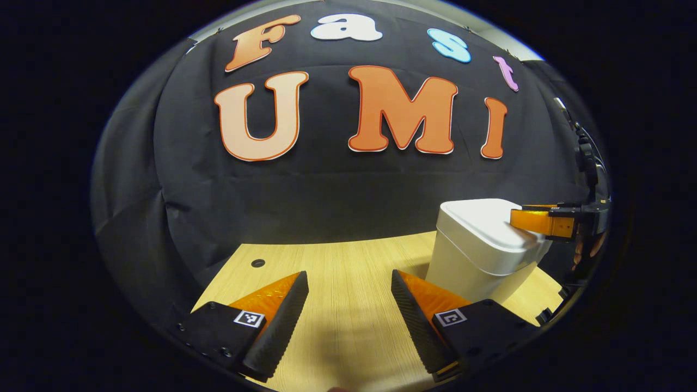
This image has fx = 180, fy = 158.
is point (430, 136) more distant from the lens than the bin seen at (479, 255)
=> yes
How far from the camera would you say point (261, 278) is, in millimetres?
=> 424 millimetres
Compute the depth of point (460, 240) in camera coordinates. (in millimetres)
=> 212 millimetres
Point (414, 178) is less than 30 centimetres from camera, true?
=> no
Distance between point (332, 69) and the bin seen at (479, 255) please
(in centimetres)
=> 60.6 centimetres
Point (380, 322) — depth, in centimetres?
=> 28.8 centimetres
